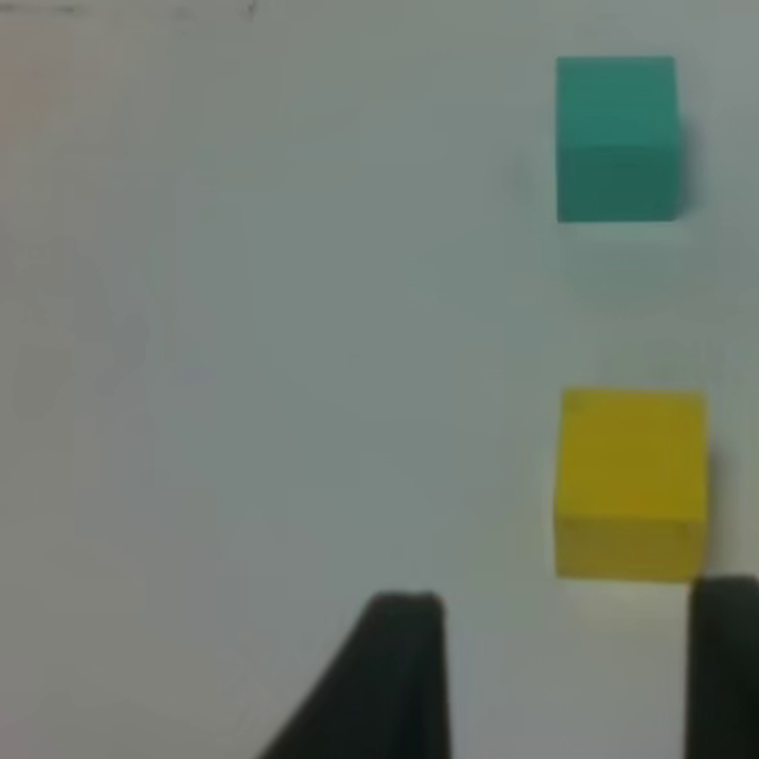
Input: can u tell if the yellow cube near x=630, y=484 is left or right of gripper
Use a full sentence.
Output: Aligning the TCP with the yellow cube near x=630, y=484 requires a shift to the right.
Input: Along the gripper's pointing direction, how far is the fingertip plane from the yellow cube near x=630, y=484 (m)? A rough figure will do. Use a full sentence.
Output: Looking down the gripper's axis, the fingertips are behind the yellow cube near x=630, y=484 by 0.20 m.
